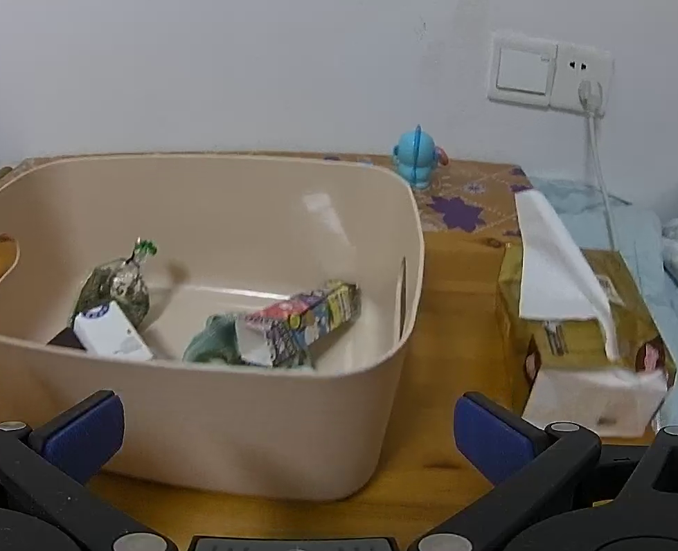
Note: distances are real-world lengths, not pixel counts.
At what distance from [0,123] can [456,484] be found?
0.793 m

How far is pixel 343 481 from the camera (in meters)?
0.248

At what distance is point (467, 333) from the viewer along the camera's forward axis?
0.389m

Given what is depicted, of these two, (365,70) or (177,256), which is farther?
(365,70)

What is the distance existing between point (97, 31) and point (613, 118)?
714 millimetres

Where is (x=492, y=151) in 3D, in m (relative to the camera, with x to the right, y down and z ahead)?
(0.210, -0.167, 0.670)

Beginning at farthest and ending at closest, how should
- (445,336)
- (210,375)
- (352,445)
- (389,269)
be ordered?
(445,336), (389,269), (352,445), (210,375)

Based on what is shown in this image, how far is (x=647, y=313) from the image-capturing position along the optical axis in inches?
12.02

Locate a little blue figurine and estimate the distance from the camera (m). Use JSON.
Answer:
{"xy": [417, 155], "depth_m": 0.566}

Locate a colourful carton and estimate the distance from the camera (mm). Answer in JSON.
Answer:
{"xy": [301, 320], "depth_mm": 328}

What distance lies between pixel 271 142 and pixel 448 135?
23.6 centimetres

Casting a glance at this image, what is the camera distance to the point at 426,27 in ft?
1.910

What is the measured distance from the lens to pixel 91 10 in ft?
1.867

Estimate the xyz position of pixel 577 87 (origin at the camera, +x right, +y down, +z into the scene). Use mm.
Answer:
(321, -247, 604)

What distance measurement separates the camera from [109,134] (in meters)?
0.674

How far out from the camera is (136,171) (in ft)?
1.204

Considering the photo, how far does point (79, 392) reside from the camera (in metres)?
0.207

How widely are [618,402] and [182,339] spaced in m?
0.305

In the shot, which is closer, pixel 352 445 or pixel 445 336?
pixel 352 445

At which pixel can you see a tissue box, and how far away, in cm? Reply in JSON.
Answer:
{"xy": [589, 344], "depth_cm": 28.3}
